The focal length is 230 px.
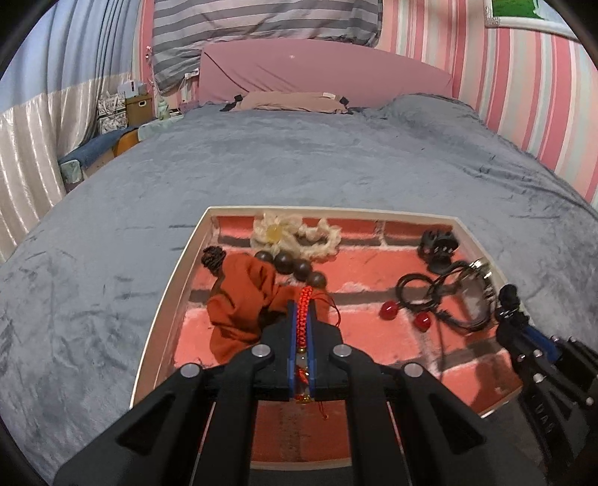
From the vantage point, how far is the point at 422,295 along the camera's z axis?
0.206 metres

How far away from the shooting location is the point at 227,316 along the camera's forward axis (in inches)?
5.09

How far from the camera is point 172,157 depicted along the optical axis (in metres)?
0.495

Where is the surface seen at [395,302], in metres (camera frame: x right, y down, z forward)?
(0.083, 0.049, 0.184)

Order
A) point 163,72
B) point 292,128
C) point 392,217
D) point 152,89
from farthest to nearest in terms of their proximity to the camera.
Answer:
1. point 152,89
2. point 163,72
3. point 292,128
4. point 392,217

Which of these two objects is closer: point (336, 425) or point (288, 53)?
point (336, 425)

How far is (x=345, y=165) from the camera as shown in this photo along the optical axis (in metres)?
0.465

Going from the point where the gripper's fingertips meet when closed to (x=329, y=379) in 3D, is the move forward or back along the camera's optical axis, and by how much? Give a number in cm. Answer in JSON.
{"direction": "back", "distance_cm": 6.4}

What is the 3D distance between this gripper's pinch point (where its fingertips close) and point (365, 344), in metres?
0.077

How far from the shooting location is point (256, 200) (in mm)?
334

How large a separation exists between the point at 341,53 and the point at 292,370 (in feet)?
6.075

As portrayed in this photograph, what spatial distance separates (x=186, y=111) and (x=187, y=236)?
65.49 inches

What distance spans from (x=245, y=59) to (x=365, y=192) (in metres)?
1.594

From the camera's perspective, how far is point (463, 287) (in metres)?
0.192

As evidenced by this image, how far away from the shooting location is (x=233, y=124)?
784mm

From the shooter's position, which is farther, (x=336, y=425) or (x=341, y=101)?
(x=341, y=101)

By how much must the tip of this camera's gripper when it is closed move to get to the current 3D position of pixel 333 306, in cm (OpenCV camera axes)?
(2.9, 1.8, 6.2)

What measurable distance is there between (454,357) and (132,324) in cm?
28.7

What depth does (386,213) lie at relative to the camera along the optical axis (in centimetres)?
26.7

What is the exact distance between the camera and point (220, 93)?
1.350 m

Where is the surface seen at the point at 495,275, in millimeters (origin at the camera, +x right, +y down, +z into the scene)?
(226, 35, 194)

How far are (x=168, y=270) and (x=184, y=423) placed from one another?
203 millimetres

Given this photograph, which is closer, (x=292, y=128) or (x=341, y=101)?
(x=292, y=128)

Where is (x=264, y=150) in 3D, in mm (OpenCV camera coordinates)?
(-87, -230, 524)

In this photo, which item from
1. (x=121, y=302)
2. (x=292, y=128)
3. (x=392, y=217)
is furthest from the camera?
(x=292, y=128)

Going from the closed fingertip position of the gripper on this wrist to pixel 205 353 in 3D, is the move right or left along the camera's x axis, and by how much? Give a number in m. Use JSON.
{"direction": "left", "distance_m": 0.072}

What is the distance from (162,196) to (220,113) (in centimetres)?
94.4
